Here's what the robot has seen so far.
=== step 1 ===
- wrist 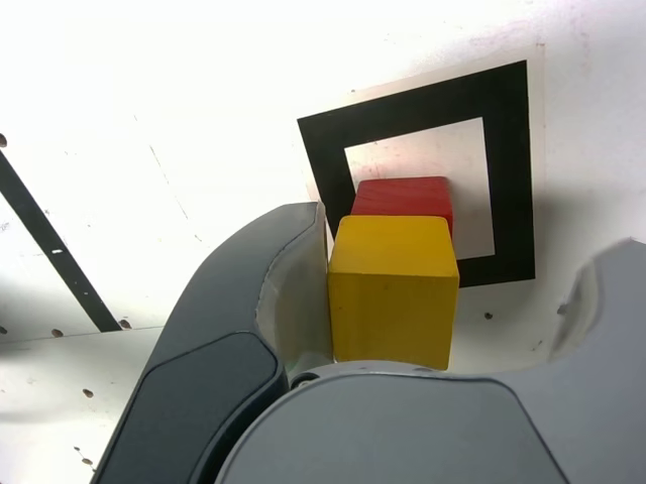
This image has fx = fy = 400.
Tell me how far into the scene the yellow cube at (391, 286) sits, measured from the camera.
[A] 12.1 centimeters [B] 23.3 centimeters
A
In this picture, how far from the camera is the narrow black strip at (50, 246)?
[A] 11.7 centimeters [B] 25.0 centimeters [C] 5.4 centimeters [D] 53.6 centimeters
B
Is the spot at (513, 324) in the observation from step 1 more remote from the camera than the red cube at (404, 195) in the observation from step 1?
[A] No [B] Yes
B
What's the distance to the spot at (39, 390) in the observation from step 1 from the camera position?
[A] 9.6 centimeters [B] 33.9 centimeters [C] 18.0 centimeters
B
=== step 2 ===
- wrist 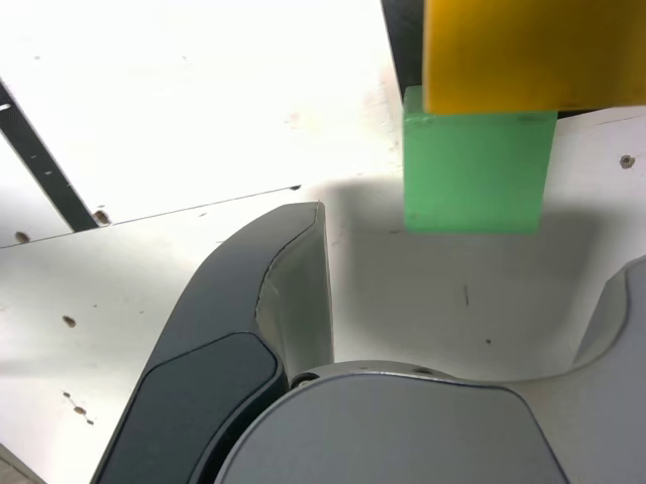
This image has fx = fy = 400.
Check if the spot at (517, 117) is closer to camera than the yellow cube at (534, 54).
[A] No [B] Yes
A
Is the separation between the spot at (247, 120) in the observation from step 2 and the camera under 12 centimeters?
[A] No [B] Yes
A
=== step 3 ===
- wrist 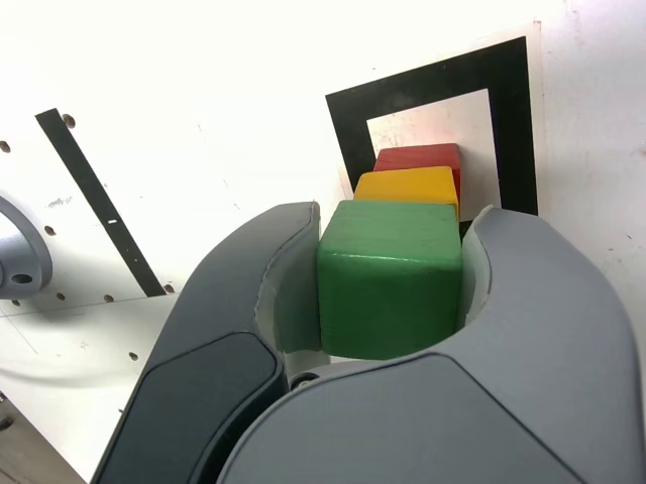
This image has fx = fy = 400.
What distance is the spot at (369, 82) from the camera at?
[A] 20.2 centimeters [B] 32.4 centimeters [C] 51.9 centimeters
A
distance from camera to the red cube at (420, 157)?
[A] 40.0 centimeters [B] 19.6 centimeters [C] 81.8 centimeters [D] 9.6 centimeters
B
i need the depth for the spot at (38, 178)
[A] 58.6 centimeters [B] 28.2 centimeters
B
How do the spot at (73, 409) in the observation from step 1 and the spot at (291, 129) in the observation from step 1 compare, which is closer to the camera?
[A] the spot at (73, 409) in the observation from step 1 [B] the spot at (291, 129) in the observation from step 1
B
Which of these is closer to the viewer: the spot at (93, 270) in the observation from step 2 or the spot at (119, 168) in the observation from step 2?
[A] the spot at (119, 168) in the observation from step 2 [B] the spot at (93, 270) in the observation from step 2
A
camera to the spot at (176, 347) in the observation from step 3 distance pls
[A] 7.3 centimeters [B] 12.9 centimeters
A
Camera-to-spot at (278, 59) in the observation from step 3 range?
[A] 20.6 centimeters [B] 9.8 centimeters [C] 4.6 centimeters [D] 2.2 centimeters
A
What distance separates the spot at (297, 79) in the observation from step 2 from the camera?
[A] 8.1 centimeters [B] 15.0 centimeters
B
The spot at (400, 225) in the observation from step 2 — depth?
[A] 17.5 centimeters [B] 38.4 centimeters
A
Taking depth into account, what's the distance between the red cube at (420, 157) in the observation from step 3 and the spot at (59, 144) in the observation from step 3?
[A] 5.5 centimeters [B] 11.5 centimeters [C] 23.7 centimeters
C
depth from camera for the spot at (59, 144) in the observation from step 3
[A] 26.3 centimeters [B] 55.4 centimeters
A
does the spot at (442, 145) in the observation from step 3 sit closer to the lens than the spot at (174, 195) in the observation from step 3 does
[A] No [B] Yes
B
